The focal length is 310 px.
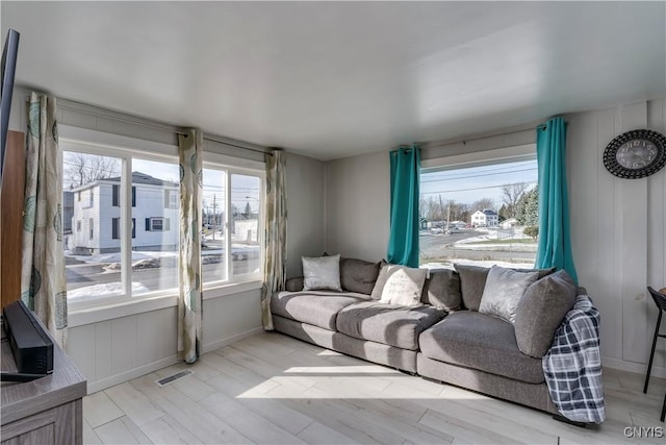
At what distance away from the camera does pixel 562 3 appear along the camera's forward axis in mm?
1416

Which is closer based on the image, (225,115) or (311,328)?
(225,115)

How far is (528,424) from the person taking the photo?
205 cm

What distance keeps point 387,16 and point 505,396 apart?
2607mm

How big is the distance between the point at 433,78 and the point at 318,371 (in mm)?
2612

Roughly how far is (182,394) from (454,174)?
357 cm

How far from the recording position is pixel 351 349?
3119mm

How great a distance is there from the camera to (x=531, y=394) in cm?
215

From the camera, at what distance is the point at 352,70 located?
2012mm

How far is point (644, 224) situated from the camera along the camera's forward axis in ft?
8.59

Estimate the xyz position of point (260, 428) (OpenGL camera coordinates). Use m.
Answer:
(-0.48, -1.38, -2.05)

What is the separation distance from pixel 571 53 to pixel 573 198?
1.59 m

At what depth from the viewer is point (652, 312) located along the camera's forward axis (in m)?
2.60

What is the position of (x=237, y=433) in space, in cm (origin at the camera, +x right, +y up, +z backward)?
(-62, -138, -202)

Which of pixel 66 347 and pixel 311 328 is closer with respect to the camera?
pixel 66 347

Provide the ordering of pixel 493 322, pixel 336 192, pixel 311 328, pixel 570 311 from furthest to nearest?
pixel 336 192, pixel 311 328, pixel 493 322, pixel 570 311

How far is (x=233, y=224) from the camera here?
3717mm

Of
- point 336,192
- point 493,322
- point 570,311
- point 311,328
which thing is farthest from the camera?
point 336,192

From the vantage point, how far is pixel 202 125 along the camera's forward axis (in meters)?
3.12

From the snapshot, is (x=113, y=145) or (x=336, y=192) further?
(x=336, y=192)

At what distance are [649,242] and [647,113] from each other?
110cm

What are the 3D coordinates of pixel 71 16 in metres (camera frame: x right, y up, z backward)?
(-1.25, 0.98, -1.46)

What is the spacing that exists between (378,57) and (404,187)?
2.20 meters
